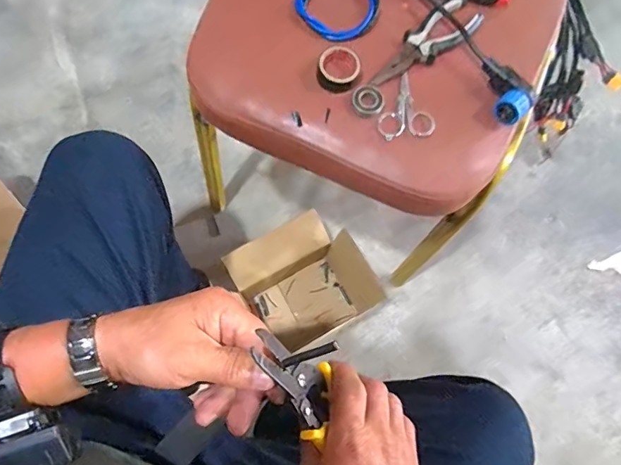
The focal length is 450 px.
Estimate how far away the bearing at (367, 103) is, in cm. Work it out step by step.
Edge pixels: (351, 101), (384, 101)
Real span ≈ 3.5 cm
Span in pixels = 384 − 351 = 33 px
Depth = focal length × real span / span in pixels = 450 × 3.5 / 33 = 47.7 cm
